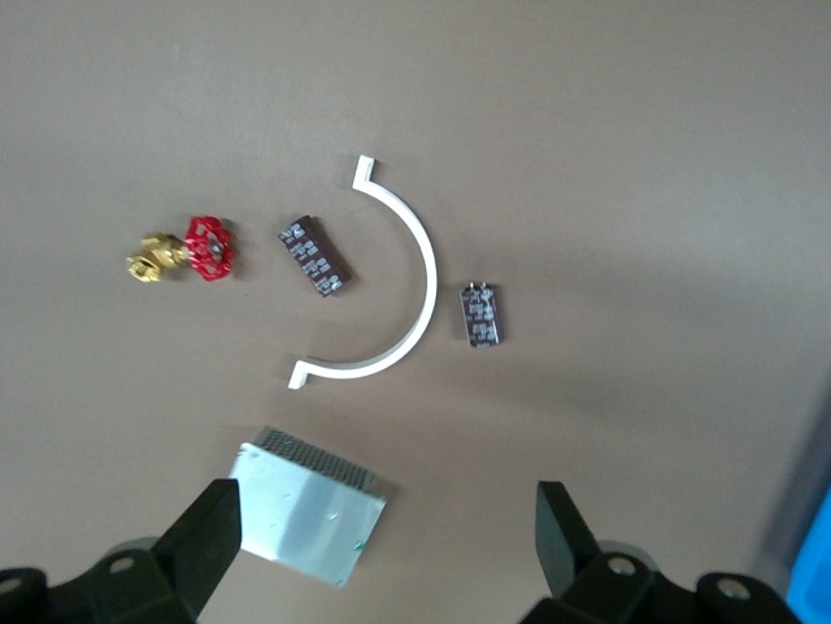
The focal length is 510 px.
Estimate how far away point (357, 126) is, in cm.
39.3
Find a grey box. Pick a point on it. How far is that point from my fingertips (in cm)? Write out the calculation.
Where the fingertips would meet: pixel (388, 508), depth: about 16.4 cm
Grey box: pixel (310, 524), depth: about 43.5 cm
Ahead = object depth - fingertip depth = 43.5 - 16.4 = 27.1 cm
Right of the fingertips: about -8.4 cm
Down from the fingertips: about 11.7 cm
Straight-line distance = sqrt(ahead^2 + right^2 + down^2) = sqrt(27.1^2 + (-8.4)^2 + 11.7^2) = 30.7 cm
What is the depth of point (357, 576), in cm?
48.7
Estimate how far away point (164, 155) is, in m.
0.402
